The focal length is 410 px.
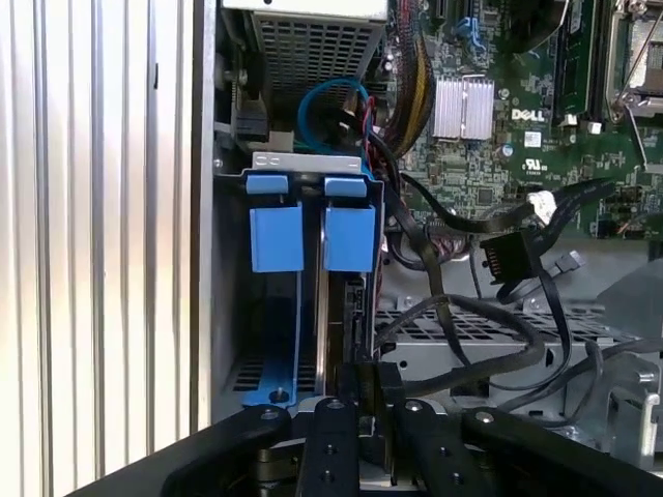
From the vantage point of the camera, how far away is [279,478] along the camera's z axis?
0.102 meters

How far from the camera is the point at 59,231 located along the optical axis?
0.312 meters

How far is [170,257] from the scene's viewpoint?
1.059 ft

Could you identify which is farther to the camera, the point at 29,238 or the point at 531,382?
the point at 29,238

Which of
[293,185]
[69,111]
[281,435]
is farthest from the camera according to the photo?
[69,111]

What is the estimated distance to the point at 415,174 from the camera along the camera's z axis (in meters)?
0.307

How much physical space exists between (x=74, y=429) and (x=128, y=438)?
0.043 m

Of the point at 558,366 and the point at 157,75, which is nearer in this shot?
the point at 558,366

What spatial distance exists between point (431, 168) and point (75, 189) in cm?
27.2

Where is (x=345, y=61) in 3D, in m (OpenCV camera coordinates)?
(0.006, -0.092, 0.195)

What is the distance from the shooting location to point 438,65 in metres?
0.301

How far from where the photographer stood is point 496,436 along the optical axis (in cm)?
9.5

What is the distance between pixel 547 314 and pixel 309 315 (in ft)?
0.723

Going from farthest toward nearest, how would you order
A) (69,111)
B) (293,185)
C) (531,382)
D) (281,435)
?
(69,111), (531,382), (293,185), (281,435)

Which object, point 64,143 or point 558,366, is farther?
point 64,143

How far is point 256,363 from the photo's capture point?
256 mm

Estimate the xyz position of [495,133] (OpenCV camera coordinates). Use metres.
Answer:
(0.124, -0.091, 0.309)

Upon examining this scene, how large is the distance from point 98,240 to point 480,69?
31.8cm

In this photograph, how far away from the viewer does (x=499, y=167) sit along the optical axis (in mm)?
312

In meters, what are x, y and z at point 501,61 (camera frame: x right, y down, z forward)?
(0.127, -0.144, 0.304)

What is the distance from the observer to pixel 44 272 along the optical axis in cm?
31.3

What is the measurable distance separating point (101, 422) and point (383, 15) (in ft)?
1.158

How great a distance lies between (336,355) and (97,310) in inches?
9.21
